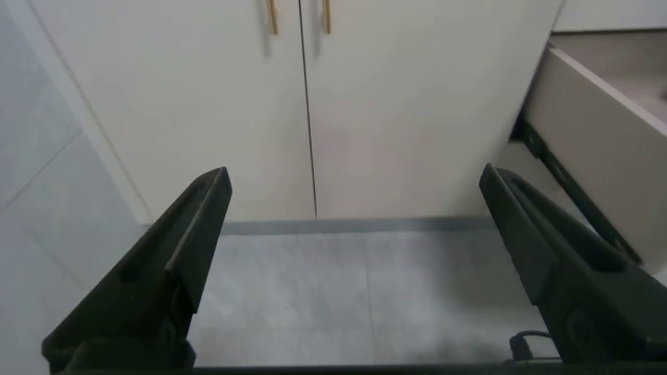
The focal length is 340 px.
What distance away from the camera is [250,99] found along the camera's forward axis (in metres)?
0.618

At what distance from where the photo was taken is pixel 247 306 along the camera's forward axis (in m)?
0.804

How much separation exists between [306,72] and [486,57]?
31.2cm

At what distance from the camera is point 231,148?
2.262ft

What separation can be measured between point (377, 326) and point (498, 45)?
61.5 cm

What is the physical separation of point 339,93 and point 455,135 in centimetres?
26.1

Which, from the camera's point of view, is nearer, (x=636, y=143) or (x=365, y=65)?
(x=636, y=143)

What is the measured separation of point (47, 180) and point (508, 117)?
846 mm

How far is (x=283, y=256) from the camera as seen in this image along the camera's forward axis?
904 mm

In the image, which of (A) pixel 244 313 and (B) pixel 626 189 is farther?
(A) pixel 244 313

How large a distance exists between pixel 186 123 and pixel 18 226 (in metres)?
0.305

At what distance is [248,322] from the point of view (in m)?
0.775

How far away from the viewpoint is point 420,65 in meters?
0.586

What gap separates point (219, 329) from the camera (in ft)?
2.506

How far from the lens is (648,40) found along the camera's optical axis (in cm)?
63.2

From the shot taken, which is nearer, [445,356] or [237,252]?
[445,356]

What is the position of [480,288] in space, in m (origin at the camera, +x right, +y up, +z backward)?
(0.364, -0.234, -0.823)

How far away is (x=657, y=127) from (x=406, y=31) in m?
0.359

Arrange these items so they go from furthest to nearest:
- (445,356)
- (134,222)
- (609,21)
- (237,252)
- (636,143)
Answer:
1. (237,252)
2. (134,222)
3. (445,356)
4. (609,21)
5. (636,143)

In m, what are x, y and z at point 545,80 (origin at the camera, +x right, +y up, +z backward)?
(0.385, 0.203, -0.603)

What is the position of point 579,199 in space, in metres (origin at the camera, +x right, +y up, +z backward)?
(0.389, -0.011, -0.524)

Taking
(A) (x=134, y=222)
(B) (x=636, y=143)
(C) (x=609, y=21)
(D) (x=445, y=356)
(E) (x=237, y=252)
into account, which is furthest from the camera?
(E) (x=237, y=252)

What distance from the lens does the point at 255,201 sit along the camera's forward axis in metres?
0.800
